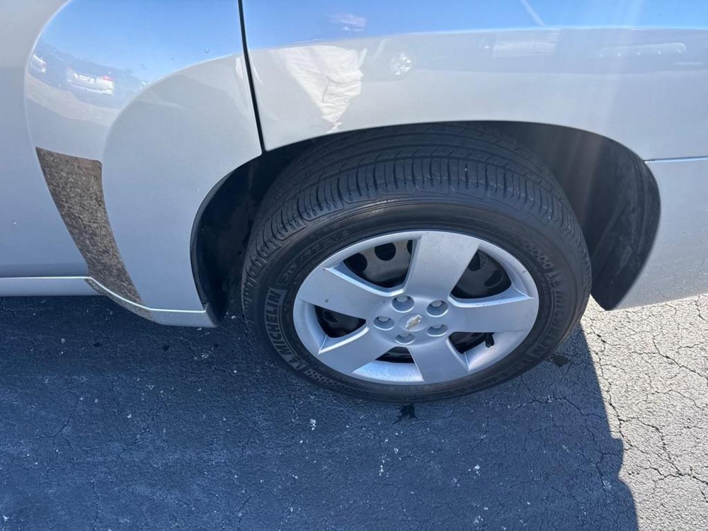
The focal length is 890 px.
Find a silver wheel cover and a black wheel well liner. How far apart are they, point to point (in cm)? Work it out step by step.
Silver wheel cover: at (416, 310), depth ≈ 160.9 cm
Black wheel well liner: at (563, 150), depth ≈ 157.8 cm
Difference across the image ≈ 38.6 cm
Depth difference = 160.9 − 157.8 = 3.1 cm
Total distance = √(difference across the image² + depth difference²) = √(38.6² + 3.1²) = 38.7 cm
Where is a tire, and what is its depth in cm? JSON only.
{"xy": [412, 202], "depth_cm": 142.1}
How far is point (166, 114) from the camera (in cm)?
133.3
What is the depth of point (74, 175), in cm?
142.4
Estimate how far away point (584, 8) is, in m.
1.29
